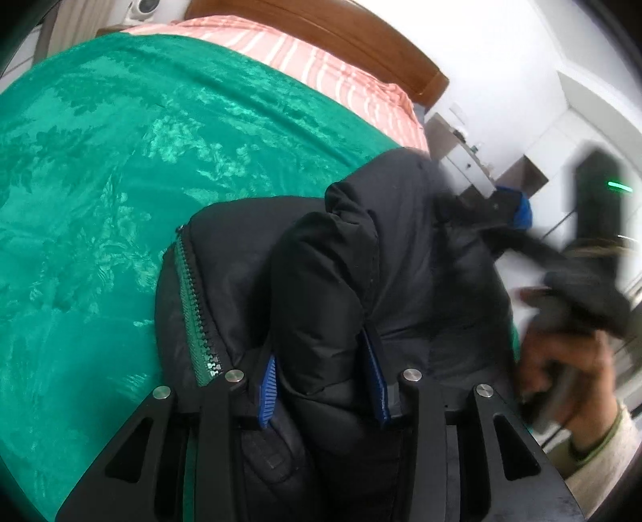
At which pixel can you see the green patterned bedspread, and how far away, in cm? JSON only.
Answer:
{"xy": [120, 180], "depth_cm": 19.3}

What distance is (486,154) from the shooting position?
1.93 m

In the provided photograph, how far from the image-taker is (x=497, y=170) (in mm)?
2069

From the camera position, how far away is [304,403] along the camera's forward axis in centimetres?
9.1

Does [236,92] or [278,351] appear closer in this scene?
[278,351]

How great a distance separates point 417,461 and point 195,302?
11.3cm

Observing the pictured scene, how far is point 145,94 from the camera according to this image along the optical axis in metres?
0.27

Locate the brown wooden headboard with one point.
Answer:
[361, 36]

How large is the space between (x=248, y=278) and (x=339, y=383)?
6.6 cm

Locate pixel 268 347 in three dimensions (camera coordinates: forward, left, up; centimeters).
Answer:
(9.7, 2.1, -3.4)

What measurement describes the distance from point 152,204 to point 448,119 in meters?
2.33

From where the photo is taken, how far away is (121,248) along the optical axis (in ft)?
0.56

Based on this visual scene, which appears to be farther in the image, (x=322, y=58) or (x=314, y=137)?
(x=322, y=58)

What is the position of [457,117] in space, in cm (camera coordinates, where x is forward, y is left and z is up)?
(164.2, -123.8, 132.7)

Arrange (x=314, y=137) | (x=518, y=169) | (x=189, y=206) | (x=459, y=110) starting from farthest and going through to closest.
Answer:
(x=518, y=169)
(x=459, y=110)
(x=314, y=137)
(x=189, y=206)

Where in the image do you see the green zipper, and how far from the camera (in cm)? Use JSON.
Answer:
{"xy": [192, 317], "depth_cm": 10.8}

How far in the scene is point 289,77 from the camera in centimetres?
74.1

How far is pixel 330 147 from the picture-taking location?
0.51 meters

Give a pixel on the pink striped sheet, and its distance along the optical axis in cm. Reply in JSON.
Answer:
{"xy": [321, 60], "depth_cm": 102.1}

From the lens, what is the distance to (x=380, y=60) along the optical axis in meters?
1.20

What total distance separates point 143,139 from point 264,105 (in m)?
0.31
